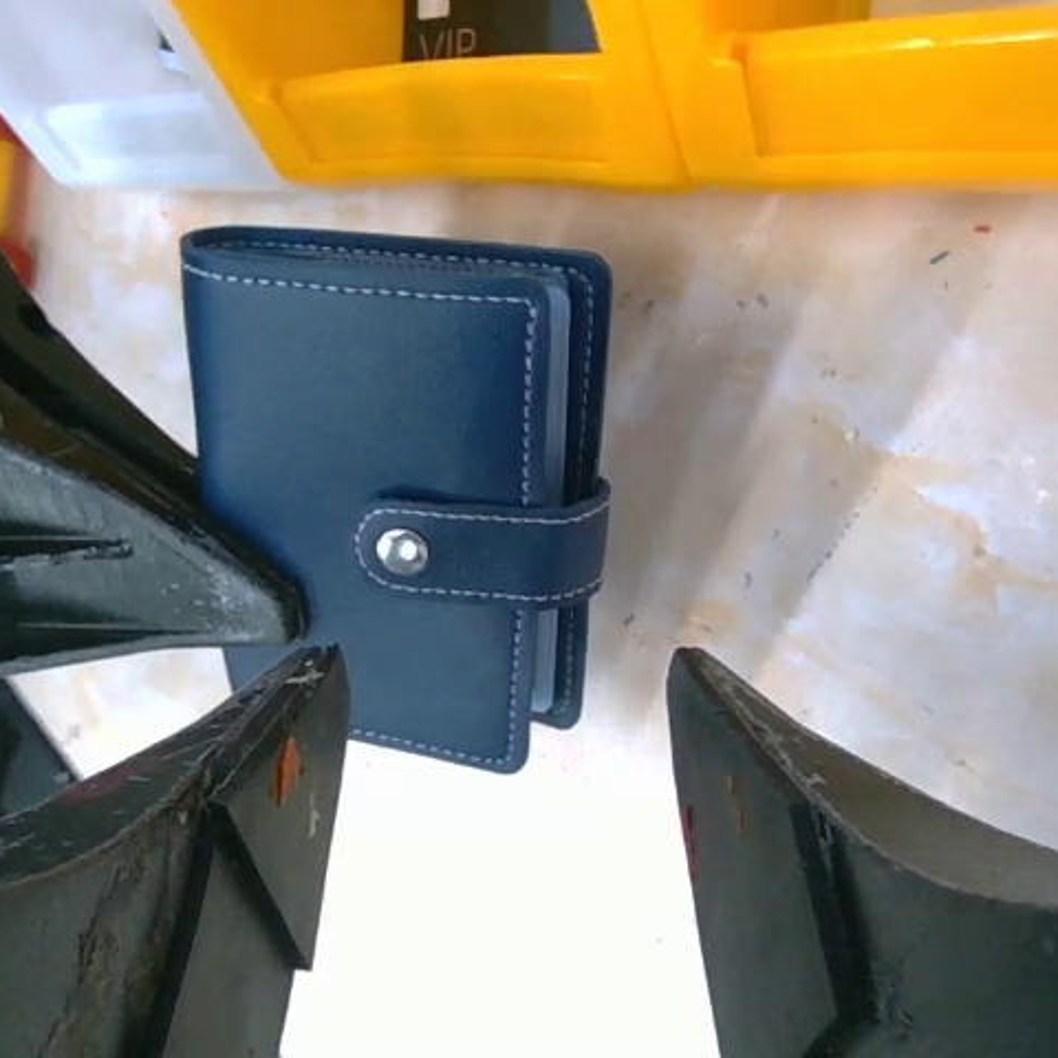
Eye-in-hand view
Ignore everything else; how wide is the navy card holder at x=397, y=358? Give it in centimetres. around 8 cm
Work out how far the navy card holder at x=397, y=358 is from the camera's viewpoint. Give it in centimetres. around 17 cm
